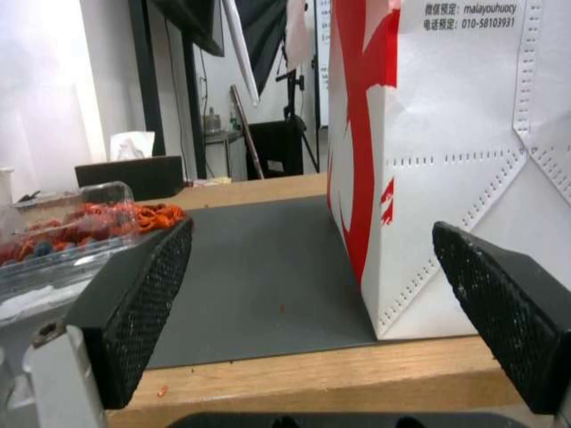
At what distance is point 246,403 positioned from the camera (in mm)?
193

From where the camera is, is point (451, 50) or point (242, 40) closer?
point (451, 50)

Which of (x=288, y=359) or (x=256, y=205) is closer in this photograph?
(x=288, y=359)

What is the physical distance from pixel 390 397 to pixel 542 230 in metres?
0.138

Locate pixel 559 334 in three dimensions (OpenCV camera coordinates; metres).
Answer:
(0.065, 0.021, 0.067)

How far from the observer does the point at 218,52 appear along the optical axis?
57.73 inches

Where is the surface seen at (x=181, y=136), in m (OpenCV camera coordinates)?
(-0.448, -0.247, 1.231)

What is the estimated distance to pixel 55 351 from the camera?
6.6cm

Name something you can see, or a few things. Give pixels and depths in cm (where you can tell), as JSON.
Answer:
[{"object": "mat", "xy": [261, 268], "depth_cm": 34.5}, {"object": "clamshell", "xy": [66, 238]}]

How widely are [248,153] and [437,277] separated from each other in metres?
2.511

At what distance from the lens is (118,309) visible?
7.5 centimetres

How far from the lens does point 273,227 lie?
46.5 centimetres

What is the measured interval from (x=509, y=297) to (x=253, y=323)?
20.6 centimetres

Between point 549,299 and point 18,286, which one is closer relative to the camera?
point 549,299

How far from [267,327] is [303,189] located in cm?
43.6

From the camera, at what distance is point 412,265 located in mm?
200

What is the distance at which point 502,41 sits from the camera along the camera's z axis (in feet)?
0.581

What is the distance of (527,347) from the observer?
0.245 ft
